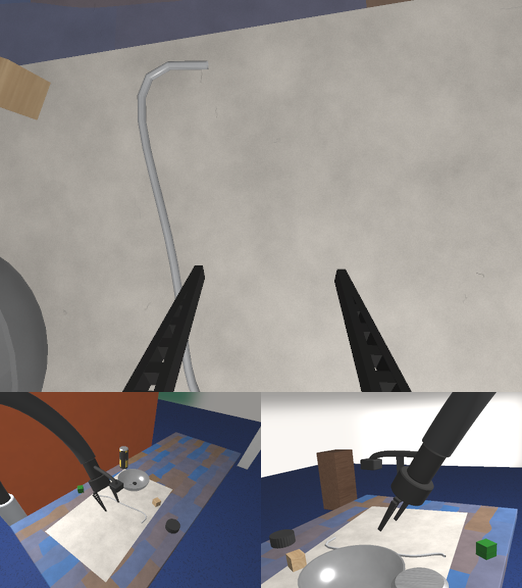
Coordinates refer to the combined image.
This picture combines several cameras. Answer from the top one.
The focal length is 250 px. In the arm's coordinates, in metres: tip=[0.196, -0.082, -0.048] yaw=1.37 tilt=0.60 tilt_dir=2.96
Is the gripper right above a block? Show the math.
Block: at (21, 90)
Going straight down, the gripper lands at: (270, 257)
Error right in the picture: about -0.167 m
Error up in the picture: about 0.110 m
Picture right, in the arm's axes = (cos(yaw), sin(yaw)) = (cos(1.37), sin(1.37)) = (0.199, 0.980)
Picture up, in the arm's axes = (-sin(yaw), cos(yaw)) = (-0.980, 0.199)
Move = error right * picture right + error up * picture up = -0.167 * (0.199, 0.980) + 0.110 * (-0.980, 0.199) = (-0.141, -0.142) m
New position = tip + move = (0.196, -0.082) + (-0.141, -0.142) = (0.055, -0.224) m
Length of the move = sqrt((-0.141)^2 + (-0.142)^2) = 0.200 m
Lined up (within 0.02 m)? 0.200 >= 0.02, so no
